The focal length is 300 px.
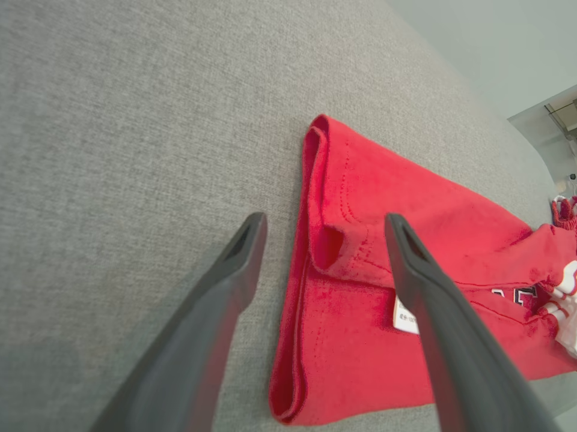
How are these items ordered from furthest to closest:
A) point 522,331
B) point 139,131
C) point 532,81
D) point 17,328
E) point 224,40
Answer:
point 532,81 > point 522,331 > point 224,40 > point 139,131 > point 17,328

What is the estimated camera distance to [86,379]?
98 mm

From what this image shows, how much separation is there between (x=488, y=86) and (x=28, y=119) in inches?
37.58

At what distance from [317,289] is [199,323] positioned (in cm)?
7.9

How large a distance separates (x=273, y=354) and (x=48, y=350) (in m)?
0.079

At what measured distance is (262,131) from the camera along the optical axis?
0.146 metres

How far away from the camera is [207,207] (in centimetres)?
12.5

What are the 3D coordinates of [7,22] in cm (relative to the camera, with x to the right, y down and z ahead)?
(-9.9, -6.8, 10.3)

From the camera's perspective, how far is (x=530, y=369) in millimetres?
237

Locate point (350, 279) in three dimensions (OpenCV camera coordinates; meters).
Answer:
(0.033, 0.033, 0.150)

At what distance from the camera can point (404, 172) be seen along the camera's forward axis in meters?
0.184

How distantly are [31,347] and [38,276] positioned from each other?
21 mm

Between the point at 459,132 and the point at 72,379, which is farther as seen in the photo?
the point at 459,132

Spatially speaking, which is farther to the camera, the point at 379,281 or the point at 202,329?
the point at 379,281

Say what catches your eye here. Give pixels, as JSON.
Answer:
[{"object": "garment", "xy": [364, 240]}]

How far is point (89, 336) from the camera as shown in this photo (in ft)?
0.328

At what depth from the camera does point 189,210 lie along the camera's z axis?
0.121m

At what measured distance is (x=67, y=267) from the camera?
9.9 centimetres
